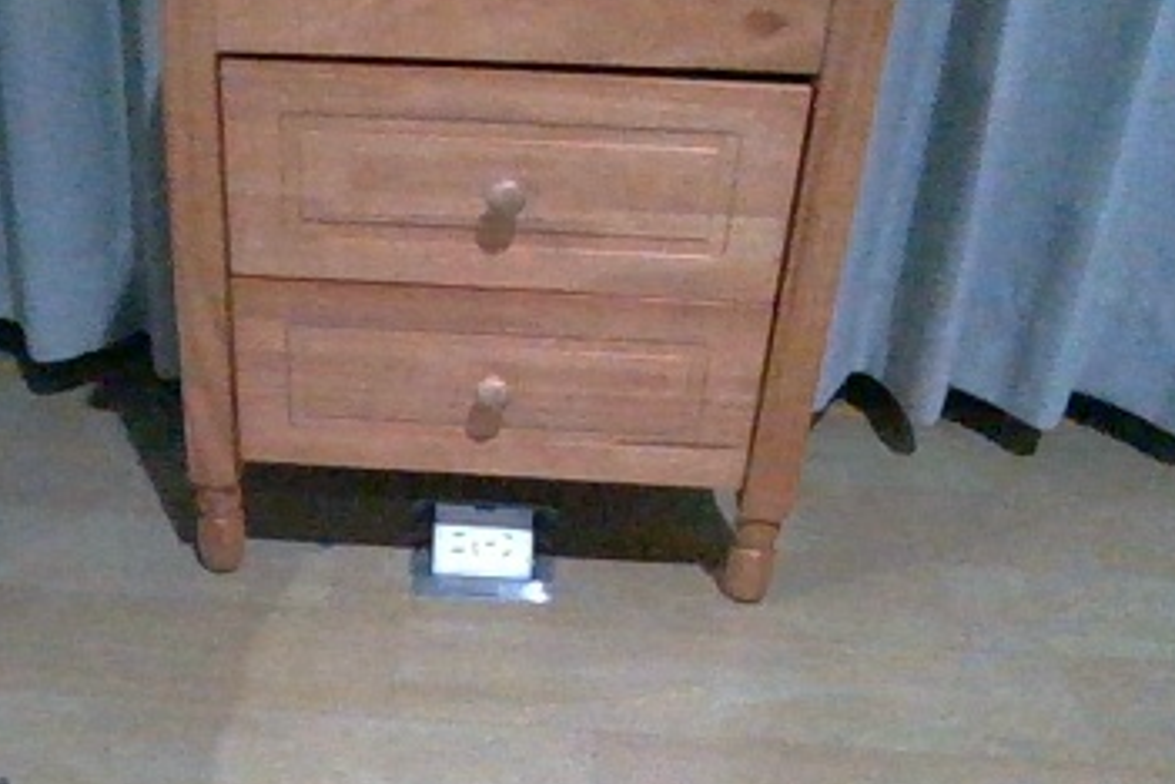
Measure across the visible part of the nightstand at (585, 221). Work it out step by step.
Physical size ≈ 44.3 cm
Edges: (171, 196), (846, 238)
Apparent size = √((846 - 171)² + (238 - 196)²) = 676 px
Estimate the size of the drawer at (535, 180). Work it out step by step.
Physical size ≈ 36.8 cm
Edges: (227, 164), (792, 194)
Apparent size = √((792 - 227)² + (194 - 164)²) = 566 px
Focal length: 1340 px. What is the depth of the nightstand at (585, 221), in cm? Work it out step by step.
Distance = focal length · physical size / apparent size = 1340 · 44.3 / 676 = 87.8 cm
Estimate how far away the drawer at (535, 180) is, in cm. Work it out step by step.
Distance = focal length · physical size / apparent size = 1340 · 36.8 / 566 = 87.1 cm
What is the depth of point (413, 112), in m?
0.854
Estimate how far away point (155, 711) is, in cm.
93.6
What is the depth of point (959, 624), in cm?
104.6
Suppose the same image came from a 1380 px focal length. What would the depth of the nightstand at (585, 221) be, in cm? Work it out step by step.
Distance = focal length · physical size / apparent size = 1380 · 44.3 / 676 = 90.4 cm
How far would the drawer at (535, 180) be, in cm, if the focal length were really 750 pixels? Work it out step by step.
Distance = focal length · physical size / apparent size = 750 · 36.8 / 566 = 48.8 cm
